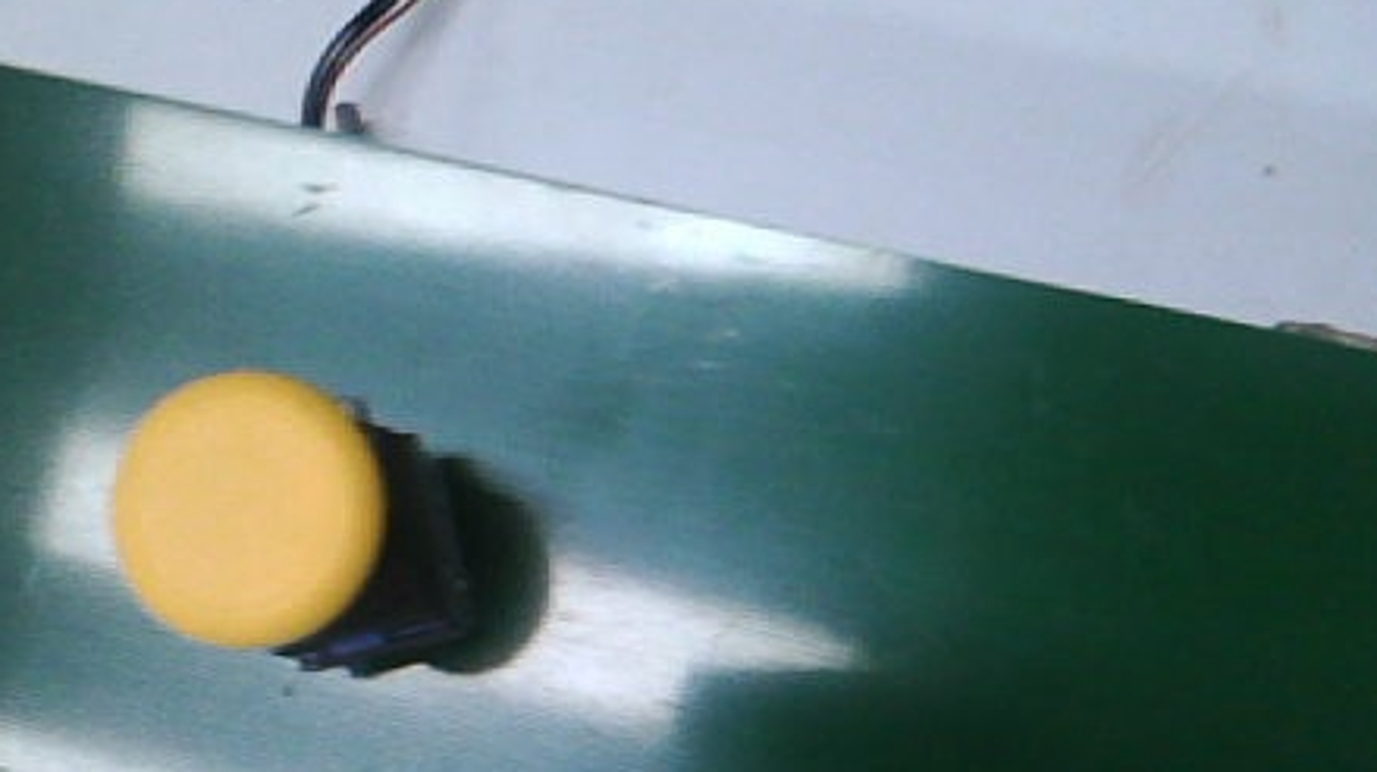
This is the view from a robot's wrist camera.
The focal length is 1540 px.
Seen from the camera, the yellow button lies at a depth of 7 inches.
